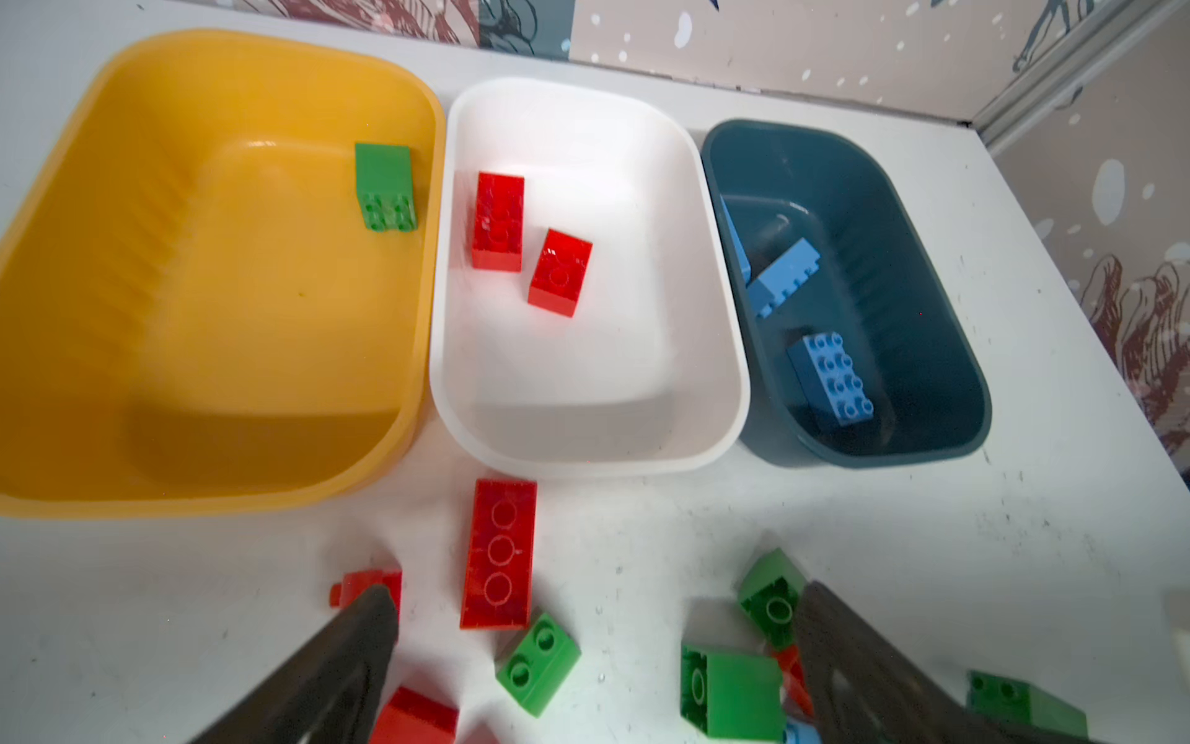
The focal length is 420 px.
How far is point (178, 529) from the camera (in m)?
0.199
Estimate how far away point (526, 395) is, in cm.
26.0
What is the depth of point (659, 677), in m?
0.223
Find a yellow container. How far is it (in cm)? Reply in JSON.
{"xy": [217, 321], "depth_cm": 23.5}
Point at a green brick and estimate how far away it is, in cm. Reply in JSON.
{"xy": [543, 657], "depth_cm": 18.8}
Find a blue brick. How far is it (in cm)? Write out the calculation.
Location: (832, 385)
Opposite edges: (804, 393), (853, 370)
Apparent span = √((853 - 804)² + (393 - 370)²) = 54 px
Real span ≈ 3.9 cm
Depth = focal length · real span / apparent span = 420 · 3.9 / 54 = 30.3 cm
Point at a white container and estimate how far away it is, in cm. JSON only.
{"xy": [613, 391], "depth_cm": 27.5}
